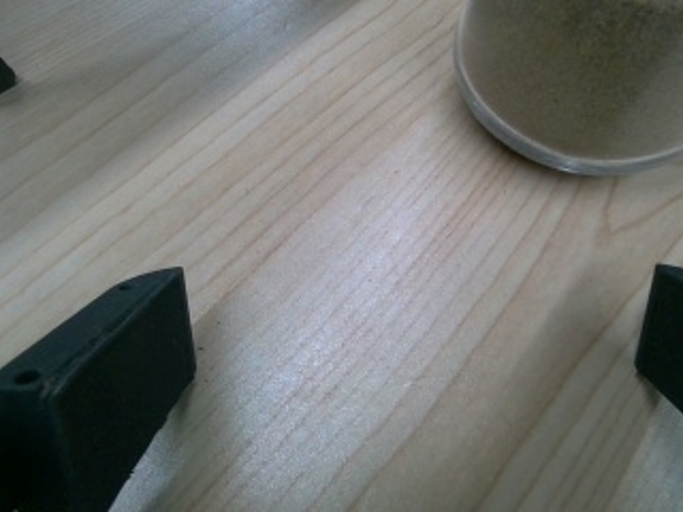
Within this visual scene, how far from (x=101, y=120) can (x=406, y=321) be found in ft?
0.450

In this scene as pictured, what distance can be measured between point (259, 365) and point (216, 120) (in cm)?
9.6

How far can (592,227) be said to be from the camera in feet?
0.484

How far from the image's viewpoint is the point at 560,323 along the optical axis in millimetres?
133

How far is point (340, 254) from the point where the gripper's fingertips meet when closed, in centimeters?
3.9

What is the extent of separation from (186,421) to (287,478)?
3.0 centimetres

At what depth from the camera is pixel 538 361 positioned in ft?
0.422

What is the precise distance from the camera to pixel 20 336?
14.0cm

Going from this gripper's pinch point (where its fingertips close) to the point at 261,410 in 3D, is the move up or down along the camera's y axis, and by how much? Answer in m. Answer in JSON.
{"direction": "down", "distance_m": 0.034}

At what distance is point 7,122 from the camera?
0.181 m

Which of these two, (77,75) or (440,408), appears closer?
(440,408)

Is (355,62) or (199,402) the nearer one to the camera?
(199,402)

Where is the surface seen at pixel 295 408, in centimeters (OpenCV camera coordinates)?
(-1.2, 4.1, 12.7)

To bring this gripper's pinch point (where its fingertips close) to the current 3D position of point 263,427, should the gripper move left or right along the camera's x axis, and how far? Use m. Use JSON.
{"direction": "left", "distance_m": 0.036}

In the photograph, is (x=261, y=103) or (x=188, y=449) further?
(x=261, y=103)

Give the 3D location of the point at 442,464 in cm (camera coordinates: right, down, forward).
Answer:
(2.6, 5.4, 11.8)

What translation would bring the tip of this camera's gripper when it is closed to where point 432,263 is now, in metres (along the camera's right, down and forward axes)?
(0.013, -0.005, 0.032)

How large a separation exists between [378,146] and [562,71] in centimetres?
6.5

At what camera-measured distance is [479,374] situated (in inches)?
5.04

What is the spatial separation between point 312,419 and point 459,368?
0.043 metres

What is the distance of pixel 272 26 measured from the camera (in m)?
0.200

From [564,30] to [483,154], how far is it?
55 mm

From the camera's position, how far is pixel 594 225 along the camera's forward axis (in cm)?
14.8

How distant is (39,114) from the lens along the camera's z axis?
0.596ft

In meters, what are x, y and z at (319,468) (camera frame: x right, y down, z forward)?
(-0.006, 0.055, 0.119)
